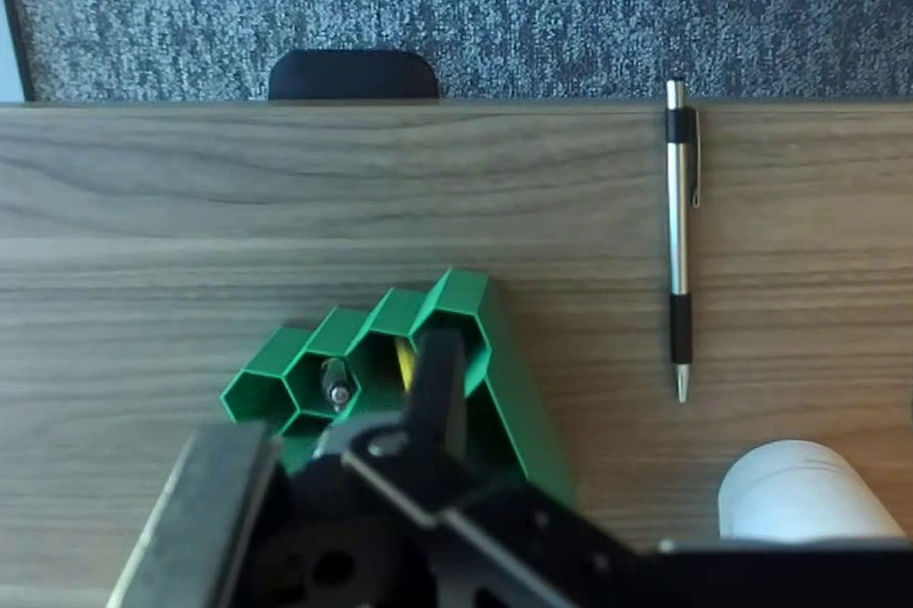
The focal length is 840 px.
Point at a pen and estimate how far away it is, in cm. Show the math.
Pixel: (683, 143)
Endpoints: (681, 81), (687, 396)
Size in the image = sqrt((687 - 681)**2 + (396 - 81)**2) = 315 px
Physical size ~ 12.3 cm
Depth = focal length * physical size / size in the image = 840 * 12.3 / 315 = 32.8 cm
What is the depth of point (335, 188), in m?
0.316
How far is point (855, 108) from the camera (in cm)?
29.8
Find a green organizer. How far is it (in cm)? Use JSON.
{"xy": [272, 394], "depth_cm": 32.0}
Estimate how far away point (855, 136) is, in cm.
30.0
